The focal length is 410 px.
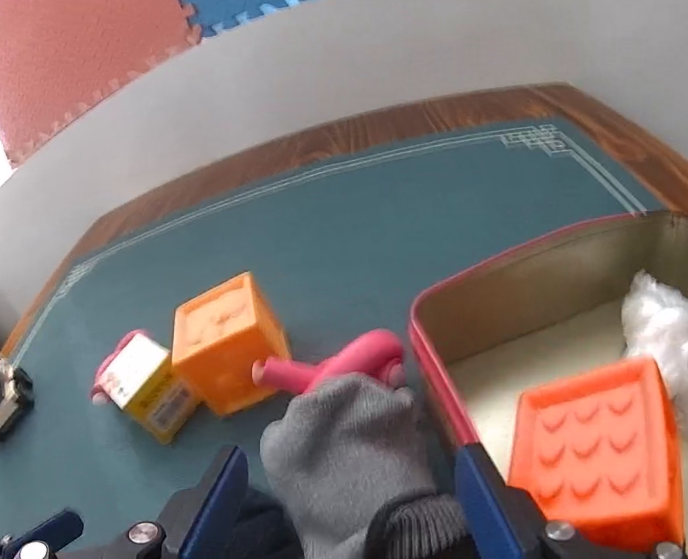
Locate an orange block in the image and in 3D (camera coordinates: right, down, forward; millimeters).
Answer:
(599,458), at (75, 49, 92)

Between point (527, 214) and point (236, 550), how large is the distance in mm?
297

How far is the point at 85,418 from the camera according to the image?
27.2 centimetres

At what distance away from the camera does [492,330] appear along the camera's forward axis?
19.8cm

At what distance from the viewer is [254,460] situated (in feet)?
0.65

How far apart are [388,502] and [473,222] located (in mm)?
242

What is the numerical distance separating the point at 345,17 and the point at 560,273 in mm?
576

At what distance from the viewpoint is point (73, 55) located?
0.59m

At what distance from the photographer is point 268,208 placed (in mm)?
446

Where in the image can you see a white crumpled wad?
(668, 353)

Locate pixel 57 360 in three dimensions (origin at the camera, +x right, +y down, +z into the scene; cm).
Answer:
(-32.2, 7.5, 36.4)

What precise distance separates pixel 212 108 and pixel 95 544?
68.1 cm

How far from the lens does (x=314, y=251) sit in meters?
0.34

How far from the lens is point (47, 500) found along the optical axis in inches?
8.46

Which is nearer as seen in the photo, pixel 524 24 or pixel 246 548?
pixel 246 548

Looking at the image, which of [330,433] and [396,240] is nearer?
[330,433]

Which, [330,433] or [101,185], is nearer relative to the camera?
[330,433]

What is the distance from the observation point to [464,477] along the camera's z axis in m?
0.10

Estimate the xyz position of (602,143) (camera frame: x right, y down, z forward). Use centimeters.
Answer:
(28.4, -16.5, 36.8)
